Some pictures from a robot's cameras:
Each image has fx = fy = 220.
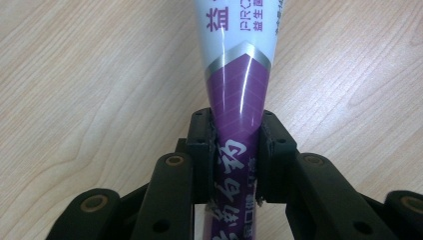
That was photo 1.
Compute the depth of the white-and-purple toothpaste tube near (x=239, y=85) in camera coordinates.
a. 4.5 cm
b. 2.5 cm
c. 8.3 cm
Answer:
c
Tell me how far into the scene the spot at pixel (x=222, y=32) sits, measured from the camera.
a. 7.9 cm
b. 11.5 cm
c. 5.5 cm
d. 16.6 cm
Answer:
a
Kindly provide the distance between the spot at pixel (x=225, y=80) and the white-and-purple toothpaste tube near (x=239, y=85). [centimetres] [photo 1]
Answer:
0.5 cm
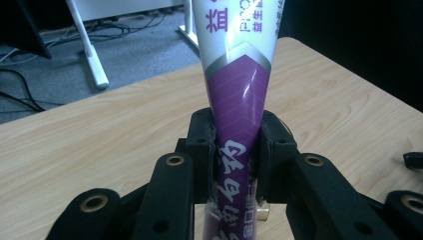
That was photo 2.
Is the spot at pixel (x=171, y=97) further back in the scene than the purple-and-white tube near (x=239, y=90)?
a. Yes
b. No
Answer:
a
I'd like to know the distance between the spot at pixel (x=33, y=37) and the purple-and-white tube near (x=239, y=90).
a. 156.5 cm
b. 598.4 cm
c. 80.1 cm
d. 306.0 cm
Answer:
a
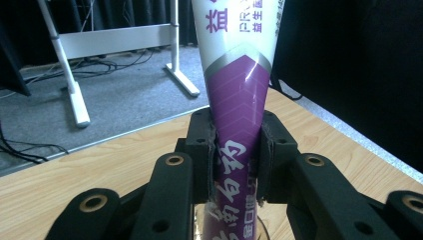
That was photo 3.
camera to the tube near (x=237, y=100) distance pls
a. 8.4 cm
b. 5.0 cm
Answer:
a
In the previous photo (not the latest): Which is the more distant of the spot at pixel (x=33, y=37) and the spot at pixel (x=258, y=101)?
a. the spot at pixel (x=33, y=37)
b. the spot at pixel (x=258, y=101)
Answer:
a
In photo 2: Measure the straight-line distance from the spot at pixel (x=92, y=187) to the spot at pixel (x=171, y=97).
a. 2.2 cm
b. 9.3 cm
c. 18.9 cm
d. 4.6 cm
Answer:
c
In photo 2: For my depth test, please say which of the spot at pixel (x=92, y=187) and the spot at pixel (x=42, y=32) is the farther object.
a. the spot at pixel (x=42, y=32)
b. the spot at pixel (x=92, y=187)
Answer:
a
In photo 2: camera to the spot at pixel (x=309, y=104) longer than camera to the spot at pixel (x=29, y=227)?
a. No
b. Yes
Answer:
b
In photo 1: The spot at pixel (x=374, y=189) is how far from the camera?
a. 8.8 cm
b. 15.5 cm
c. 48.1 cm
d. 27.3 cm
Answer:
b
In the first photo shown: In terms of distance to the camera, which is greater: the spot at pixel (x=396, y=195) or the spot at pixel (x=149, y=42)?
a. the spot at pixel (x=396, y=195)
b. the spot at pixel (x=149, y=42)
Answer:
b
